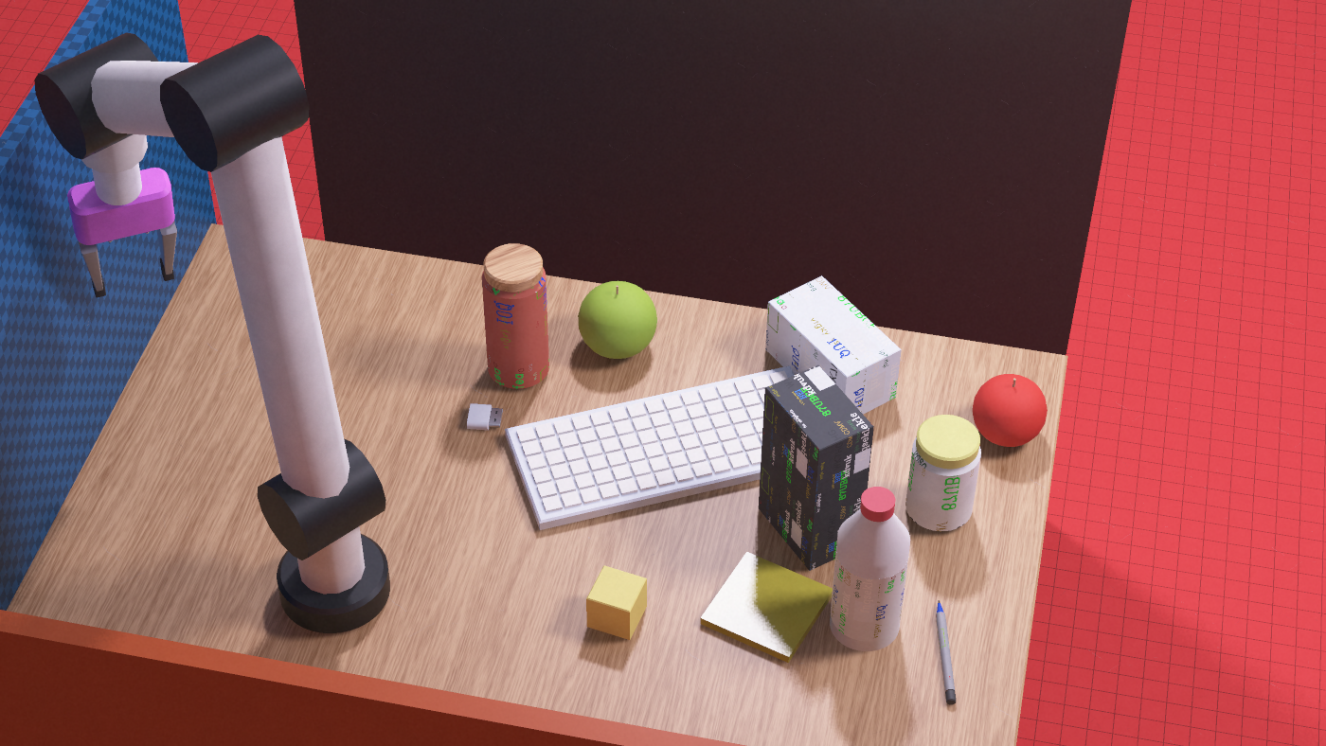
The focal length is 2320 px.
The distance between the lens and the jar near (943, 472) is 7.1 feet.
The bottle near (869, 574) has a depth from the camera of 6.7 feet.
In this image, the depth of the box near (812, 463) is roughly 6.9 feet.
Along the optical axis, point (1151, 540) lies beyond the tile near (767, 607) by 3.1 feet.
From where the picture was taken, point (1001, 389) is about 7.5 feet away.
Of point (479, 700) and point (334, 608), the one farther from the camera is point (334, 608).
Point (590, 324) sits 7.7 feet from the camera.
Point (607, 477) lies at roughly 7.4 feet from the camera.
